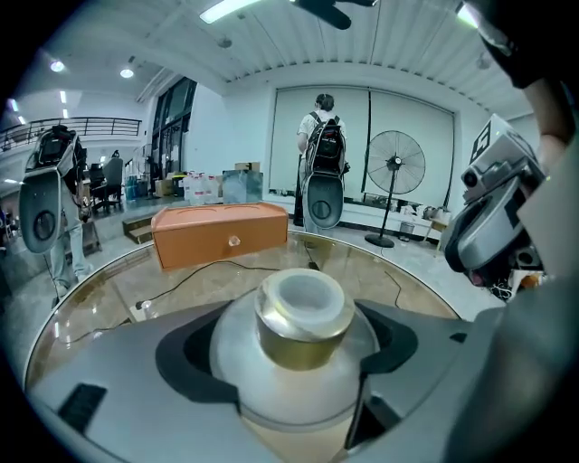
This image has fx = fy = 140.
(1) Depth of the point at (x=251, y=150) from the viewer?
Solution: Looks like 2.39 meters.
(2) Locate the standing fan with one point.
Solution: (x=396, y=166)
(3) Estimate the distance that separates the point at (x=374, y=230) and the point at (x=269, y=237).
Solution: ~2.34 meters
